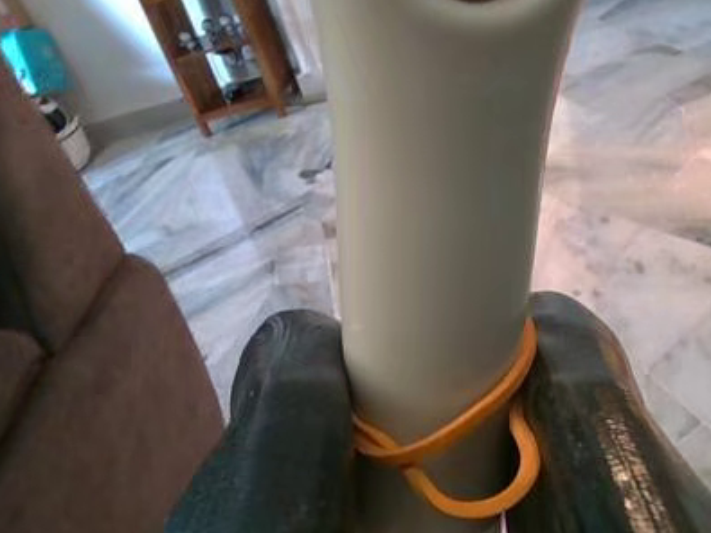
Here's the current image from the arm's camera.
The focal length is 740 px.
The range from the camera to the cream plastic handle at <445, 231> is 2.6 inches.
Going straight from the surface at <360, 121> to the cream plastic handle at <445, 231> covers 0.5 inches.
The actual distance between the surface at <450, 204> and the surface at <522, 506> is close to 1.2 inches.
